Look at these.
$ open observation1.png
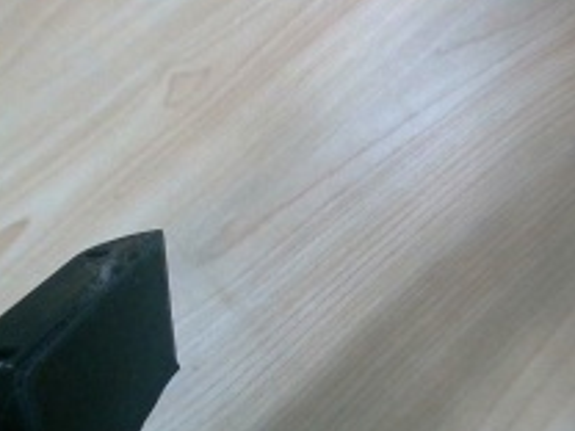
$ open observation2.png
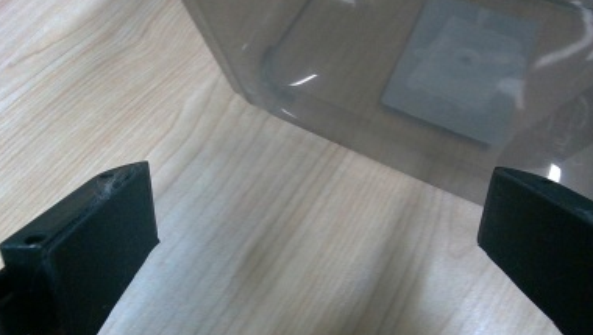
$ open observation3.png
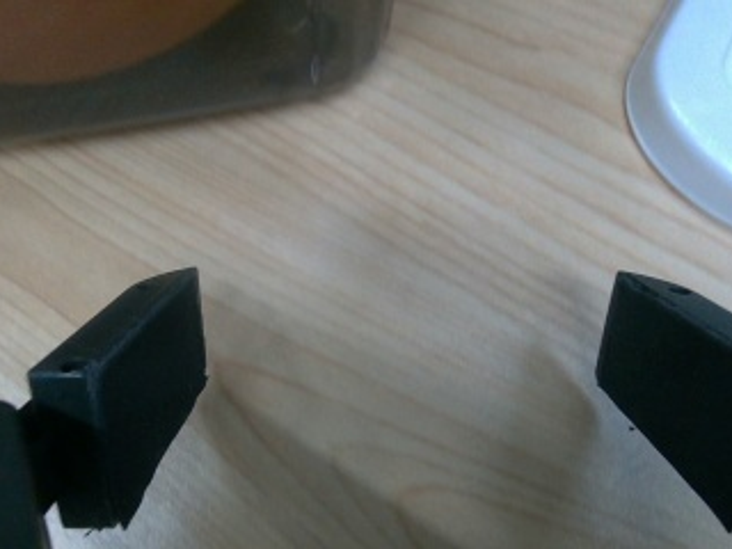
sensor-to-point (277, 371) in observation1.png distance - 7.5 inches
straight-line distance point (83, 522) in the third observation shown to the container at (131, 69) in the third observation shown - 4.2 inches
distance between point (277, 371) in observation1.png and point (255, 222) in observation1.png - 2.0 inches
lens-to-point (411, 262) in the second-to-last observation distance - 5.0 inches
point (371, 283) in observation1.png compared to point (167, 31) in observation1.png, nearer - point (371, 283) in observation1.png
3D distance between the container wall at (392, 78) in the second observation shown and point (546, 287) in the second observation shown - 4.2 inches
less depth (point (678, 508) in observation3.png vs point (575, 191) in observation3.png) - point (678, 508) in observation3.png
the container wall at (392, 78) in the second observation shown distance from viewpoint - 6.1 inches
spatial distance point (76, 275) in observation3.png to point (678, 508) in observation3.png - 5.4 inches
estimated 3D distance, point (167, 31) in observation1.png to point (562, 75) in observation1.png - 6.0 inches
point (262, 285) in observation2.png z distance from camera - 5.0 inches
